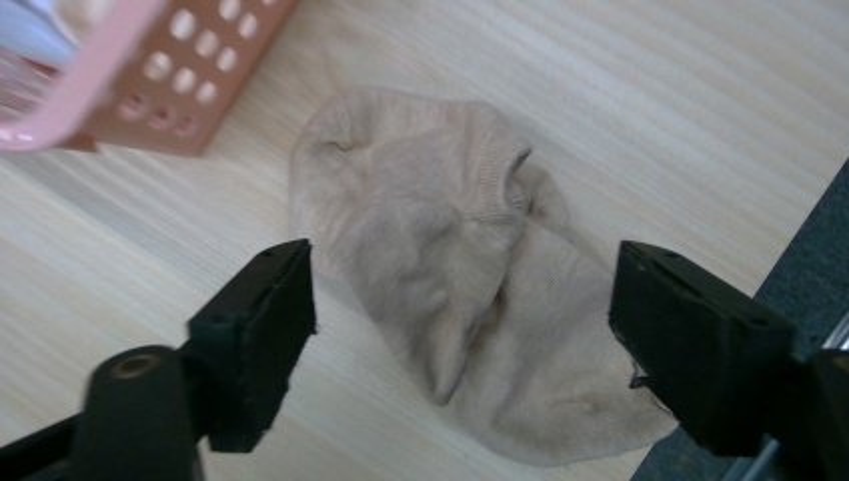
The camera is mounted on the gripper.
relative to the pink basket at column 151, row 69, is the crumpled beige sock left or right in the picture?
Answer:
right
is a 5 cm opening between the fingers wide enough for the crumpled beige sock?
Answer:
no
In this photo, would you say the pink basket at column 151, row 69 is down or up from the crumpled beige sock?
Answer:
up
